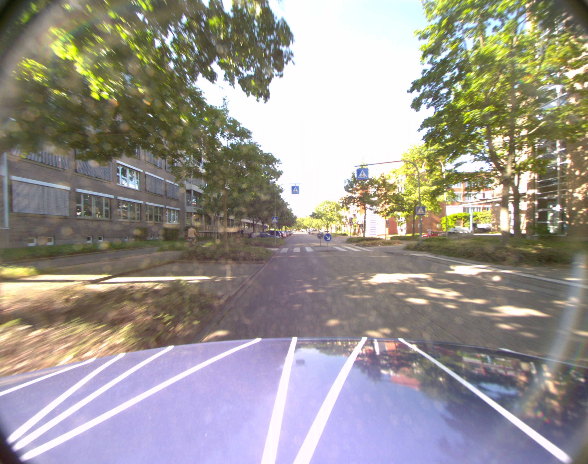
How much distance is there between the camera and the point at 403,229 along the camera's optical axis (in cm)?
4851

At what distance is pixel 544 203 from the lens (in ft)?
51.4

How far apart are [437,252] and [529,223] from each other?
1113cm

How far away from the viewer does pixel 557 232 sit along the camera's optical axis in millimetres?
14373

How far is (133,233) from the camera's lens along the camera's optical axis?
65.8ft

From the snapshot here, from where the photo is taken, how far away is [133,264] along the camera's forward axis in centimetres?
921

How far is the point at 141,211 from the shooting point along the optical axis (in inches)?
918

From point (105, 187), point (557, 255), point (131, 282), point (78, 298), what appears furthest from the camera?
point (105, 187)

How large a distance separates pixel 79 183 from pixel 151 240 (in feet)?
23.9

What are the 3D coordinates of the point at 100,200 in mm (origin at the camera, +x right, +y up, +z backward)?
(-17461, 2993, -18530)

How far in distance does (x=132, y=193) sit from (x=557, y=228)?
36.6 meters

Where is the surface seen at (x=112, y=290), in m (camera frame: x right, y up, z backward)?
(-5.07, -1.56, -5.74)

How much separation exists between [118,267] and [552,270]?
15968 millimetres

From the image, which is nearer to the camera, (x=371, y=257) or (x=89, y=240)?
(x=371, y=257)

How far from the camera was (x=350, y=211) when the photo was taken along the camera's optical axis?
63974 millimetres

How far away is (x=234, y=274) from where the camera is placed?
8.07 meters

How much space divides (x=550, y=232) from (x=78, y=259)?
2950 cm

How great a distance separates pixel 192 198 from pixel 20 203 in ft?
66.1

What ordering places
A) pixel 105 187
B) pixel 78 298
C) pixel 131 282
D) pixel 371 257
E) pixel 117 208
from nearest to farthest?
pixel 78 298 → pixel 131 282 → pixel 371 257 → pixel 105 187 → pixel 117 208

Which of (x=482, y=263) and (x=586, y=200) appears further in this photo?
(x=586, y=200)

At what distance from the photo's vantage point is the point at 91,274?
7.26 metres

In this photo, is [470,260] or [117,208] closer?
[470,260]

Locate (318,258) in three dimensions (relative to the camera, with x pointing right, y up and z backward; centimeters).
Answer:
(130, -132, -1133)
